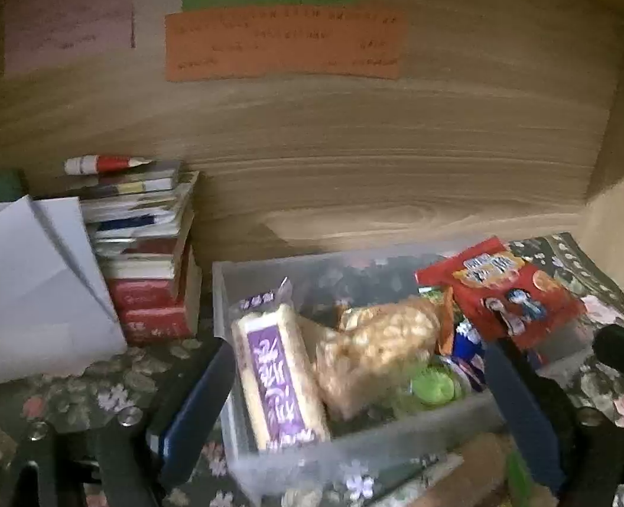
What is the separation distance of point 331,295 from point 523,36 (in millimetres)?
324

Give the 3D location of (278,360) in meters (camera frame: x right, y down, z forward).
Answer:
(-0.022, 0.065, 0.216)

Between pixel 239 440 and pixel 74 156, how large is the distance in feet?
0.961

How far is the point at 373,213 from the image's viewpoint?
1.245ft

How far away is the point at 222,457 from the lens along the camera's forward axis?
0.215 m

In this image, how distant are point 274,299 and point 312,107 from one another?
6.83 inches

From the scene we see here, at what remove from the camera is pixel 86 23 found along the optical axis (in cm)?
21.9

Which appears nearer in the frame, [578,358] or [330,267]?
[578,358]

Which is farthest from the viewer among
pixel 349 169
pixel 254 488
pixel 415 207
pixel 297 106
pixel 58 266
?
pixel 415 207

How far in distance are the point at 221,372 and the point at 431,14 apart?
322 millimetres

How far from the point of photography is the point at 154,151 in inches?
11.93

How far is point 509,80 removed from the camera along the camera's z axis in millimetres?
305

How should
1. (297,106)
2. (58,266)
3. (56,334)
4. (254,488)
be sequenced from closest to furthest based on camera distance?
(254,488)
(58,266)
(56,334)
(297,106)

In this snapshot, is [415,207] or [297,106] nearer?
[297,106]

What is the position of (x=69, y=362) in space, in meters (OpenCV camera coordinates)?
(-0.205, 0.090, 0.244)

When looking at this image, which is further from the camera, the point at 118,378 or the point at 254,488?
the point at 118,378

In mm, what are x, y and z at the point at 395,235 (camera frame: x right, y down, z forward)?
(93, -20, 401)

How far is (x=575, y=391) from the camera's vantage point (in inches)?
9.41

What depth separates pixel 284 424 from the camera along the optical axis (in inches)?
7.63

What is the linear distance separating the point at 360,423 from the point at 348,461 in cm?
6.1

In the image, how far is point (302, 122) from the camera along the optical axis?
0.312 meters

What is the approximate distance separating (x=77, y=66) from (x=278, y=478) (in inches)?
13.63

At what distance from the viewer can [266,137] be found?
31.6 cm
